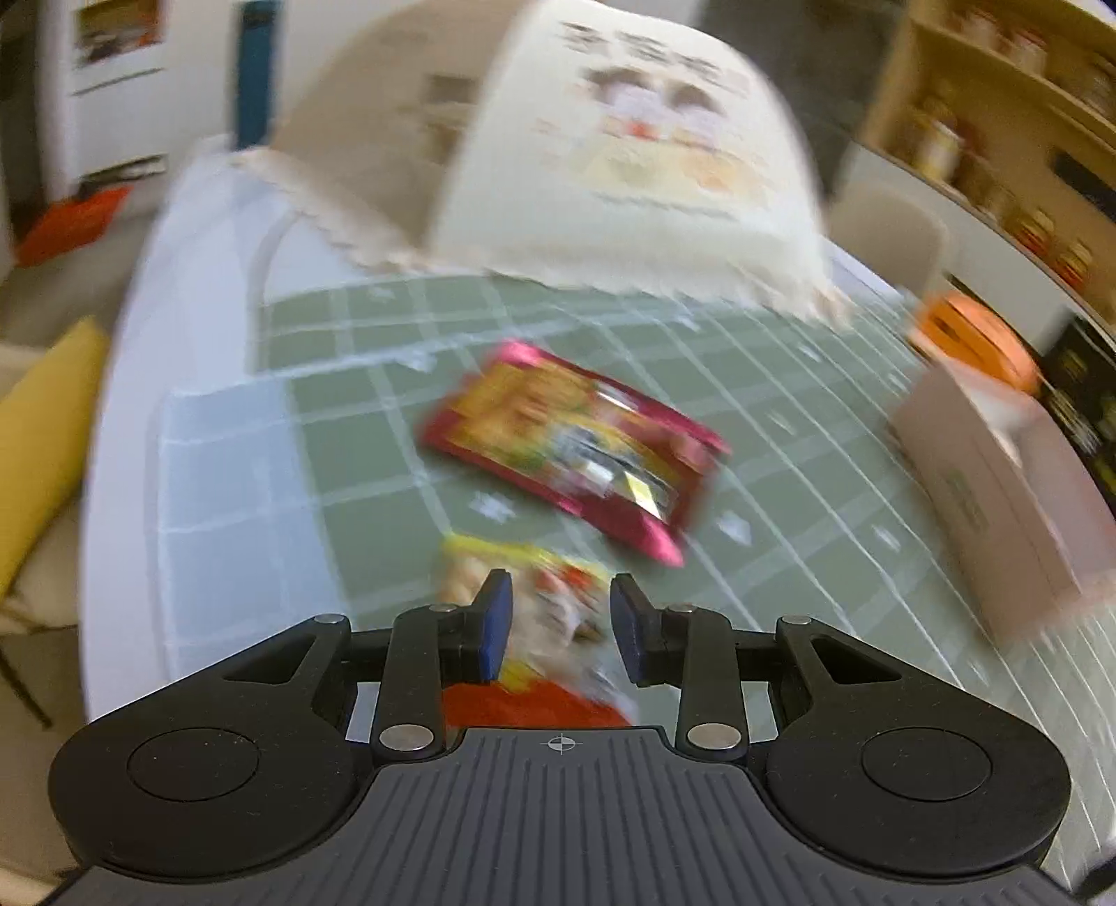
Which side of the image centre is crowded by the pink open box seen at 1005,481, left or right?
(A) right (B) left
(A)

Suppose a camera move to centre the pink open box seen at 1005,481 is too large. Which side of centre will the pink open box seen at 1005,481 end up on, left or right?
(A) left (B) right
(A)

